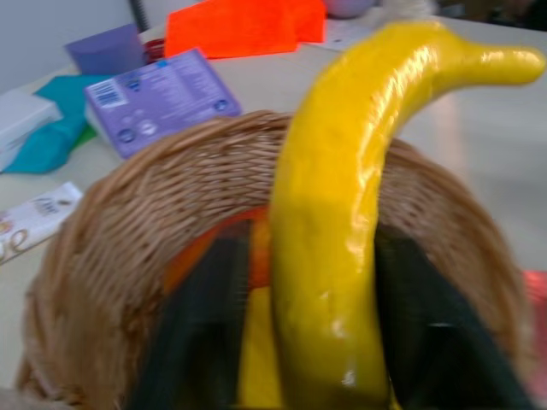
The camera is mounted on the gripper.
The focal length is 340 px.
Operator: Give me the depth of the spot at pixel 215,126.
Robot: About 0.20 m.
Operator: Give a pixel on the banana, and its distance along the optical axis in m. Not visible? Then just say "null".
Robot: 333,213, 0.08 m
